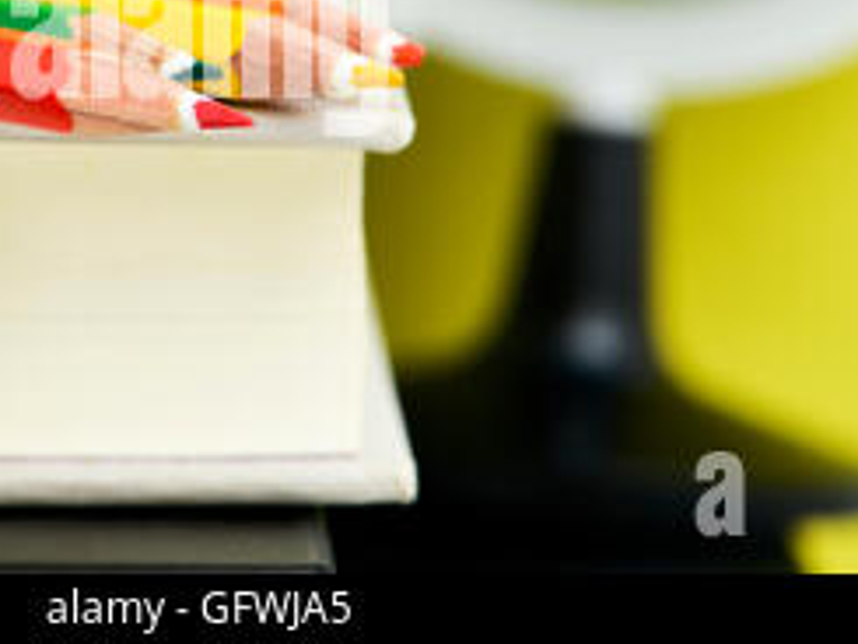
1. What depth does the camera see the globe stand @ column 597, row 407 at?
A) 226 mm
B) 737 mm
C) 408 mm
C
